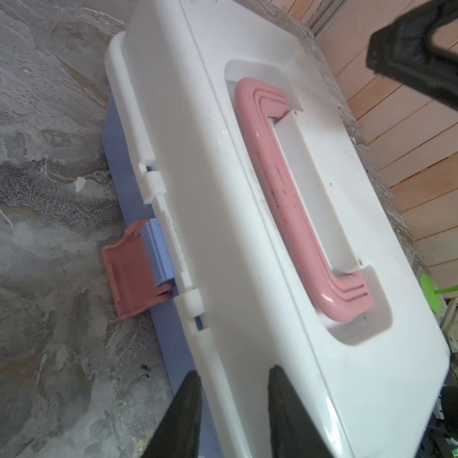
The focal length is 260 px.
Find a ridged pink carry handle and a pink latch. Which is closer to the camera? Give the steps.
Ridged pink carry handle: at (339, 294), depth ≈ 11.6 cm
Pink latch: at (136, 293), depth ≈ 15.9 cm
Compare the depths: 11.6 < 15.9
Closer: ridged pink carry handle
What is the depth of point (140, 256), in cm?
15.2
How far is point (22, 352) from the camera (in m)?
0.145
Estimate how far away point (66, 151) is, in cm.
19.7
